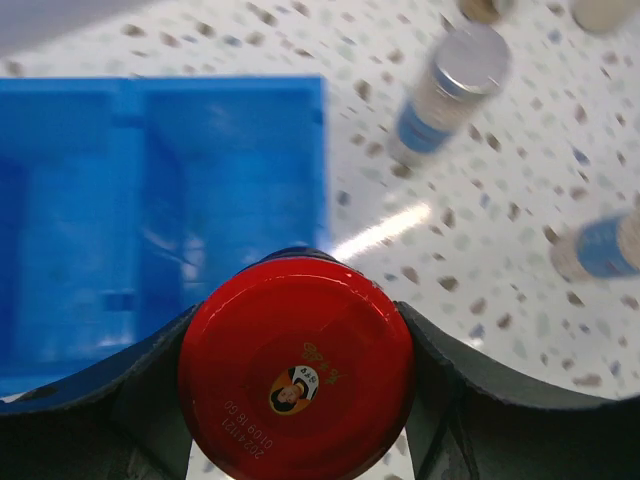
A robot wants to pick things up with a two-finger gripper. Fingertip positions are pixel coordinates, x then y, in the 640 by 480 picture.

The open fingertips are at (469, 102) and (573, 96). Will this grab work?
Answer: No

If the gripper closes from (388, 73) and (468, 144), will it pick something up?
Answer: No

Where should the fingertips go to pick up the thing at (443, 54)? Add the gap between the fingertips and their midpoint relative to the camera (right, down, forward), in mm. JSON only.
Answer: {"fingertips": [[417, 51], [497, 107]], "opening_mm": 76, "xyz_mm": [101, -126, 298]}

